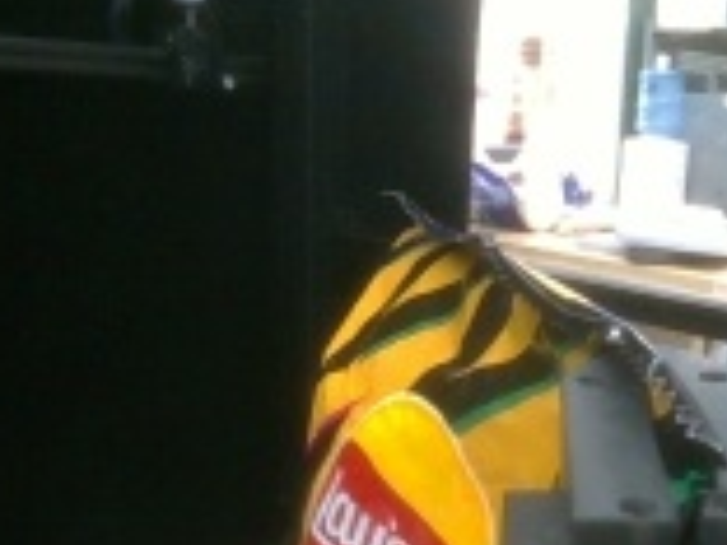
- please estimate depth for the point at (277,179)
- 156.1cm
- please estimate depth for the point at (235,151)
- 154.1cm
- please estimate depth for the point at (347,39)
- 149.5cm
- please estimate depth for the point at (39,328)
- 139.9cm
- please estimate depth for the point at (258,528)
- 166.1cm
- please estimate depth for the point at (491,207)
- 206.4cm
